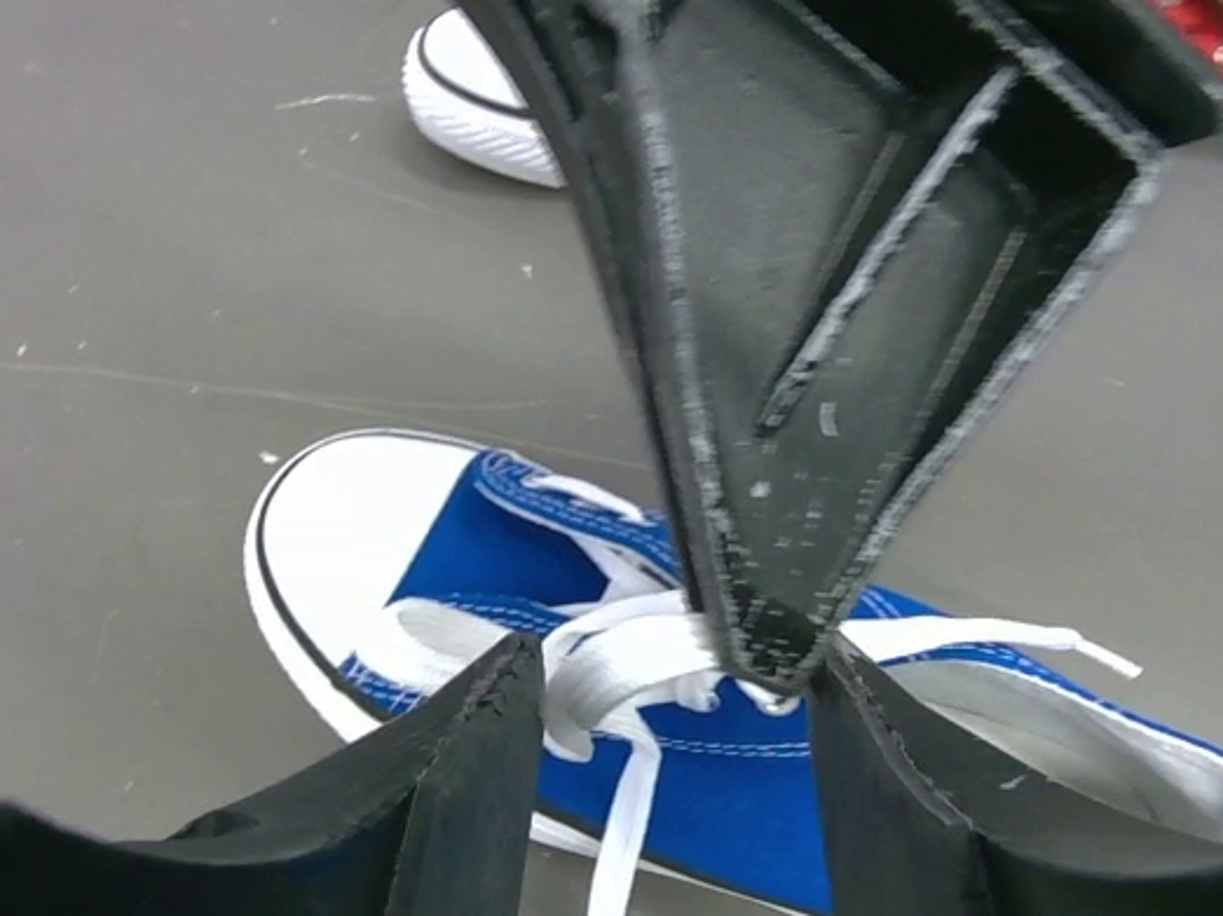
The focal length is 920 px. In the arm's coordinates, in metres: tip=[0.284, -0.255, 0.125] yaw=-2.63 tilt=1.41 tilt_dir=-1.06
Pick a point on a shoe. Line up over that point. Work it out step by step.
Shoe: at (469, 111)
Where the gripper would land: (671, 654)
Error right in the image ≈ -0.077 m
Error up in the image ≈ 0.249 m
Image right, in the arm's axes = (cos(yaw), sin(yaw)) = (cos(-2.63), sin(-2.63)) = (-0.872, -0.490)
Image up, in the arm's axes = (-sin(yaw), cos(yaw)) = (0.490, -0.872)
Move = error right * image right + error up * image up = -0.077 * (-0.872, -0.490) + 0.249 * (0.490, -0.872) = (0.189, -0.179) m
Target = tip + move = (0.284, -0.255) + (0.189, -0.179) = (0.473, -0.434) m
Distance to move = sqrt(0.189^2 + (-0.179)^2) = 0.260 m
Lined up to begin with (within 0.02 m)? 0.260 >= 0.02, so no
